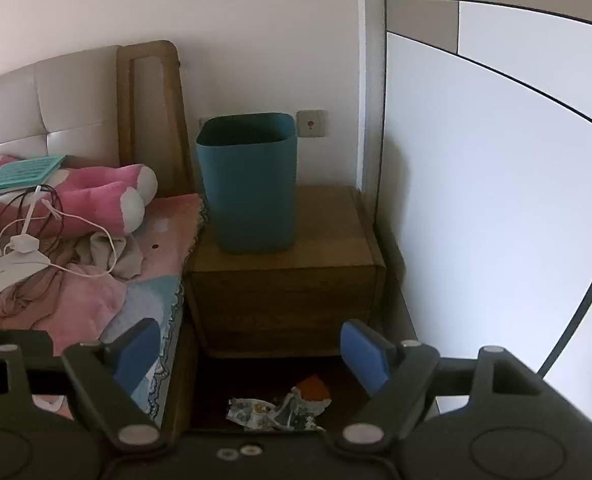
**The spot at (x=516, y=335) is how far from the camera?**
From where the picture was taken, the spot at (x=516, y=335) is about 42.5cm away.

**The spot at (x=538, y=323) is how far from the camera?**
From where the picture was taken, the spot at (x=538, y=323) is about 38.0cm away.

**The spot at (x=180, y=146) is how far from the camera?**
From where the picture was taken, the spot at (x=180, y=146) is about 94.9cm away.

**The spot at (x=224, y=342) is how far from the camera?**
From where the picture was taken, the spot at (x=224, y=342) is about 98.6cm away.

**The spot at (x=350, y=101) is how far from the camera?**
From where the picture was taken, the spot at (x=350, y=101) is about 101.3cm away.

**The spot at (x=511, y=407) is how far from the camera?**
From where the picture was taken, the spot at (x=511, y=407) is about 6.0cm away.

